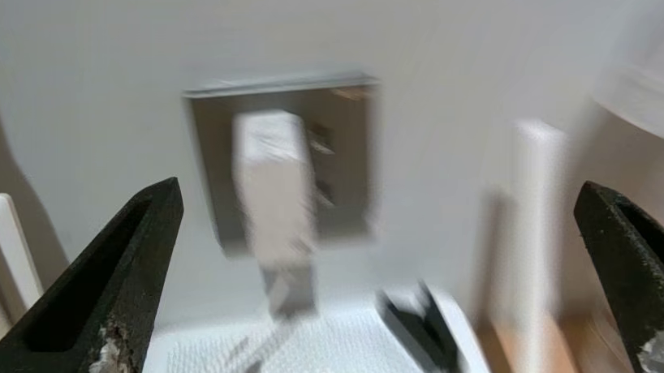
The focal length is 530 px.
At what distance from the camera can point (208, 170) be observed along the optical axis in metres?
0.27

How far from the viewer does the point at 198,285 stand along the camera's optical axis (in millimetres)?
320

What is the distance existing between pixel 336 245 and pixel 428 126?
90 mm

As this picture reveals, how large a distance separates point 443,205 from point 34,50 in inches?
8.85

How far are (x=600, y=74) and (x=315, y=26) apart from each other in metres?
0.15

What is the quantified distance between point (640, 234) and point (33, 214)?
11.15 inches

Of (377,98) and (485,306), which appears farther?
(485,306)

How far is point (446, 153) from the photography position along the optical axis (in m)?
0.29

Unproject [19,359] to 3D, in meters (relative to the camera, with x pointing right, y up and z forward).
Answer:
(-0.041, -0.023, 0.067)

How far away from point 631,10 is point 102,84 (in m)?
0.26

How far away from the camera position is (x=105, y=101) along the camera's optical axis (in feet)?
0.83

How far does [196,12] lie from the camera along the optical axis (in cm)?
24.0

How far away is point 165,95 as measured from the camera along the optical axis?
25.6 cm

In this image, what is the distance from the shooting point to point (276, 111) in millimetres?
258

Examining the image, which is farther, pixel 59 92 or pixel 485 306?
pixel 485 306

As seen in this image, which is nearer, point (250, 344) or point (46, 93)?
point (46, 93)

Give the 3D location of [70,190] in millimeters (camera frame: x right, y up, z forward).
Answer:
(-136, -3, 275)

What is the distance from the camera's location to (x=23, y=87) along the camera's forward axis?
0.25 m

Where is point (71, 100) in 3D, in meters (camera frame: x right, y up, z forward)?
(-0.123, 0.040, 0.252)

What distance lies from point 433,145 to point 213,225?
130 mm

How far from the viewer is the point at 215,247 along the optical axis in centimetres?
30.6
